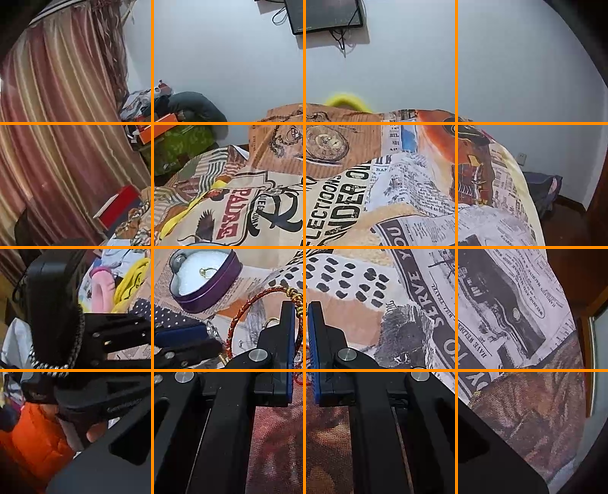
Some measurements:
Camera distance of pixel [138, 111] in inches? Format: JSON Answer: {"value_in": 50}
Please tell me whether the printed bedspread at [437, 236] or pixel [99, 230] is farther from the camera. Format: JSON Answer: {"value": "pixel [99, 230]"}
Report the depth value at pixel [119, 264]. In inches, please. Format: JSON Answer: {"value_in": 26}
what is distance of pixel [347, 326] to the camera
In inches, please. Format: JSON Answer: {"value_in": 7}
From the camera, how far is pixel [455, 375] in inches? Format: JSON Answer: {"value_in": 5}
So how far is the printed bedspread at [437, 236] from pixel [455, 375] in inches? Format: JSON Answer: {"value_in": 7}
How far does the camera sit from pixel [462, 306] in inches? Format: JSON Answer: {"value_in": 7}
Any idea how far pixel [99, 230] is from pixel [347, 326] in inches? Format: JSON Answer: {"value_in": 74}
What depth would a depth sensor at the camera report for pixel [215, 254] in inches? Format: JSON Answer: {"value_in": 13}
